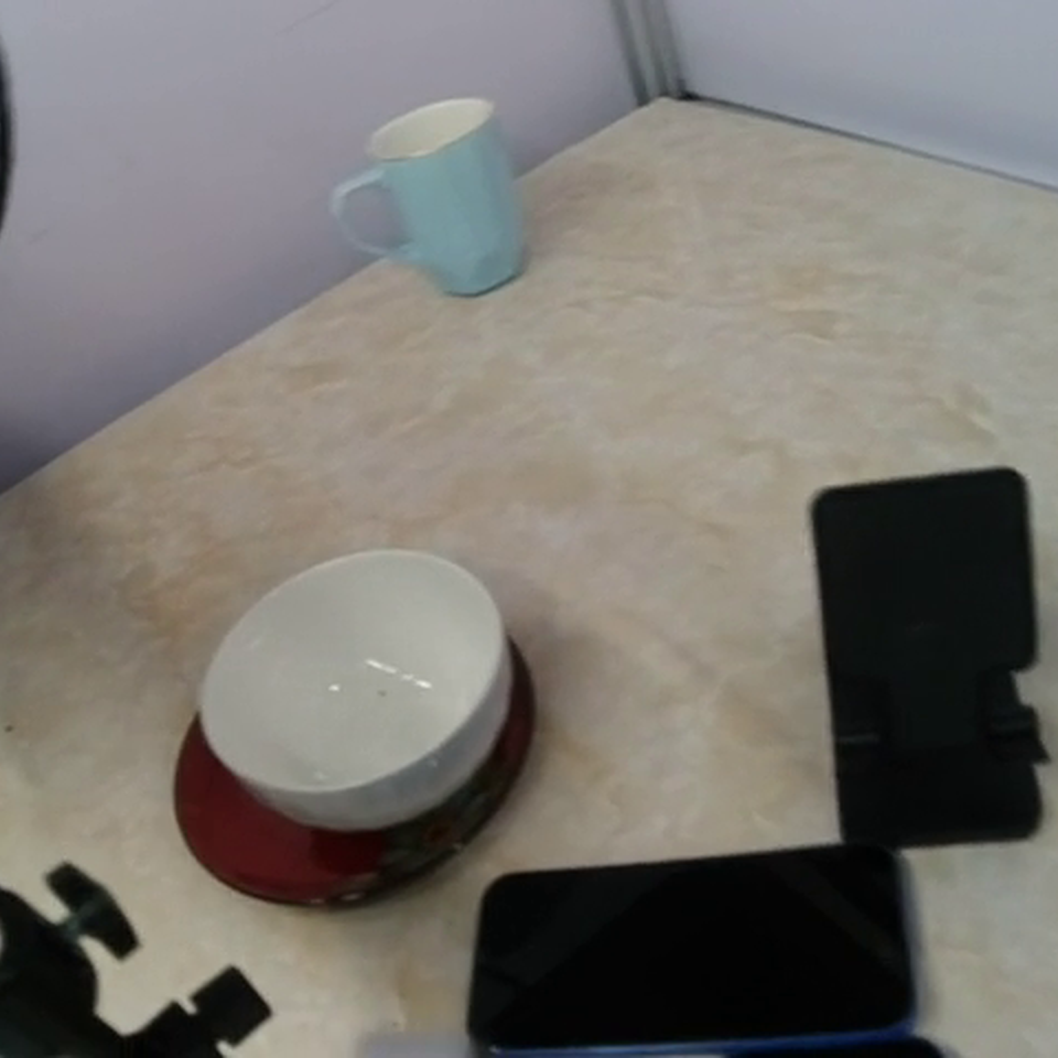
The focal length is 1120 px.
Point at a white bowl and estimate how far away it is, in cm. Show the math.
Location: (358, 688)
Opposite edges: (256, 796), (474, 578)
Span in pixels = sqrt((474 - 256)**2 + (796 - 578)**2) = 308 px
Real span ~ 11.6 cm
Distance from the camera = focal length * real span / span in pixels = 1120 * 11.6 / 308 = 42.2 cm
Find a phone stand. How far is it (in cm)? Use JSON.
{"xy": [920, 556], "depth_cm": 33.0}
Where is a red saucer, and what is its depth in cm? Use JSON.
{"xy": [270, 858], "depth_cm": 42.9}
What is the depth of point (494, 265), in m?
0.718
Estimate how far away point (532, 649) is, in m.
0.487
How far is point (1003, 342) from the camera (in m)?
0.527
